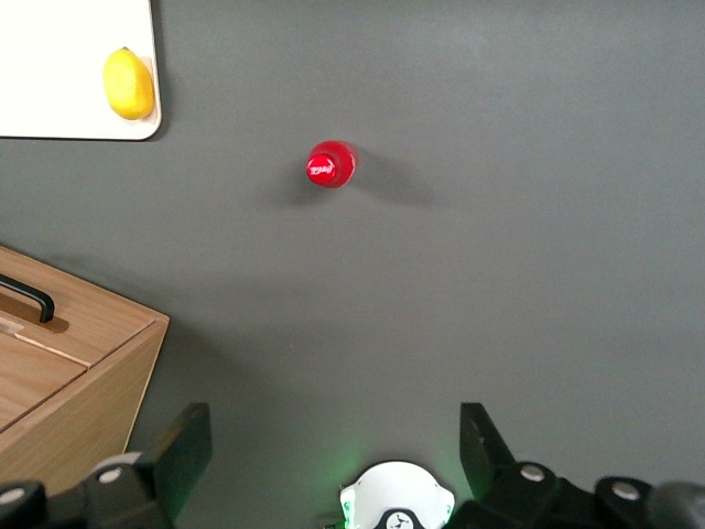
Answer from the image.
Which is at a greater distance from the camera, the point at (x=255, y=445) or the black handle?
point at (x=255, y=445)
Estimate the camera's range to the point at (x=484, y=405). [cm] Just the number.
67.5
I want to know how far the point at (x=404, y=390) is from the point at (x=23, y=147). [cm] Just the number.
65.4
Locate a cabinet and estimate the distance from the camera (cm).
(x=76, y=376), 46.1 cm
